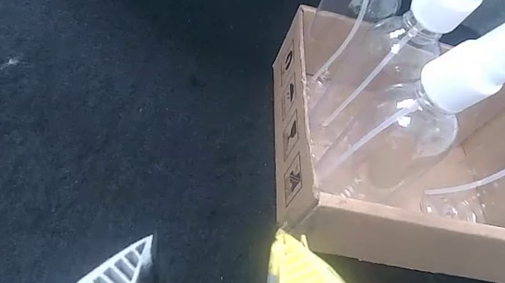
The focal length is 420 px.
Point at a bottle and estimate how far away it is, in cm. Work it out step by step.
Pixel: (403, 134)
Edges: (391, 86), (454, 140)
Size in the image = √((454 − 391)² + (140 − 86)²) = 83 px
Real size ≈ 3.5 cm
Depth = focal length × real size ÷ size in the image = 420 × 3.5 ÷ 83 = 17.7 cm
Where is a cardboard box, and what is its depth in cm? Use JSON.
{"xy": [408, 238], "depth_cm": 21.8}
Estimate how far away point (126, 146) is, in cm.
24.7
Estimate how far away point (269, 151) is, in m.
0.271
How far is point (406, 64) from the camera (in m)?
0.209
